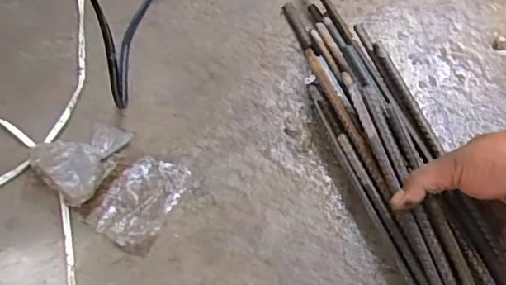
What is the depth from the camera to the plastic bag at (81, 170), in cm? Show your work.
Opposite edges: (131, 132), (66, 202)
Physical size across the view ≈ 8.7 cm
Size in the image = √((131 - 66)² + (202 - 132)²) = 96 px
Focal length ≈ 530 px
Depth = focal length · physical size / size in the image = 530 · 8.7 / 96 = 48.0 cm
